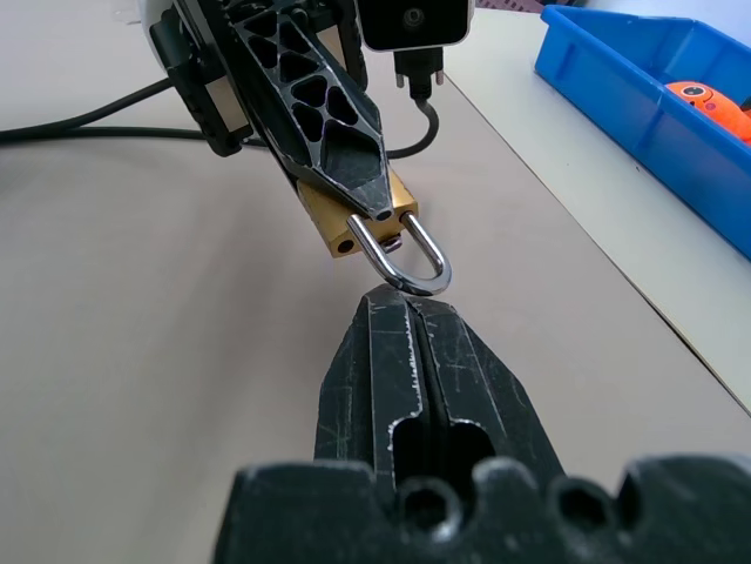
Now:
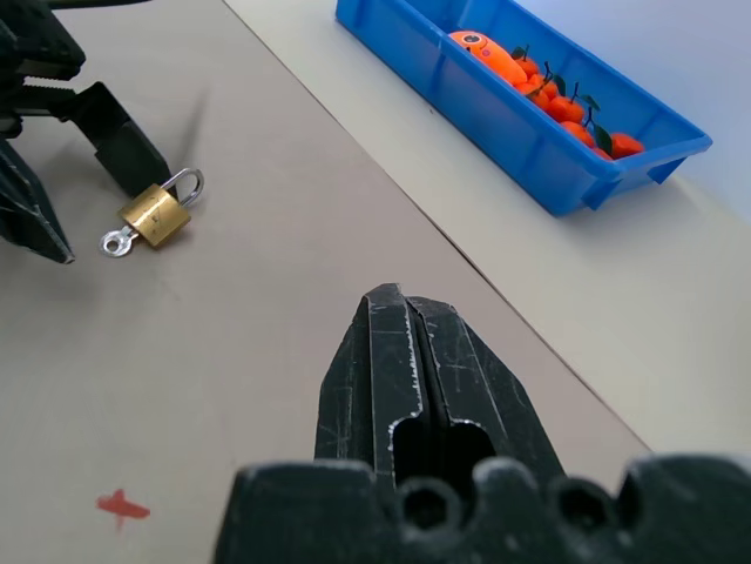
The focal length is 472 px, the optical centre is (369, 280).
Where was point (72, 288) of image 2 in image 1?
[317, 329]
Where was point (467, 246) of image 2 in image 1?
[684, 323]
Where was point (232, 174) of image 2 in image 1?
[445, 229]
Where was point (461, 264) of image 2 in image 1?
[678, 344]
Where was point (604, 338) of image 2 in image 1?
out of view
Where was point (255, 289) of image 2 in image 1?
hidden
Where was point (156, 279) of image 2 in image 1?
hidden
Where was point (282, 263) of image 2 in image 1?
[493, 324]
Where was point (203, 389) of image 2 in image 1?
hidden
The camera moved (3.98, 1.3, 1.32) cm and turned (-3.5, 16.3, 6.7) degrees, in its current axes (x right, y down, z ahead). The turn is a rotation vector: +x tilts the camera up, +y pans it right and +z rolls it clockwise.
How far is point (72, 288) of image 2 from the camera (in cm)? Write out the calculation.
In image 1: (317, 329)
Lens distortion: small
Corrected for the turn = (317, 329) rotated by (3.5, -16.3, -6.7) degrees = (179, 317)
Shift in x = 179 - 72 = 107 px
Pixels from centre = 179 - 369 = -190 px
Depth = (focal length * move right - pixels from centre * move ahead) / shift = (472 * 3.98 - (-190) * 1.32) / 107 = (1878.56 - (-250.8)) / 107 = 2129.36 / 107 = 19.9 cm
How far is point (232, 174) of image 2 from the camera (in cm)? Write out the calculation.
In image 1: (445, 229)
Lens distortion: small
Corrected for the turn = (445, 229) rotated by (3.5, -16.3, -6.7) degrees = (302, 199)
Shift in x = 302 - 232 = 70 px
Pixels from centre = 302 - 369 = -67 px
Depth = (focal length * move right - pixels from centre * move ahead) / shift = (472 * 3.98 - (-67) * 1.32) / 70 = (1878.56 - (-88.44)) / 70 = 1967 / 70 = 28.1 cm
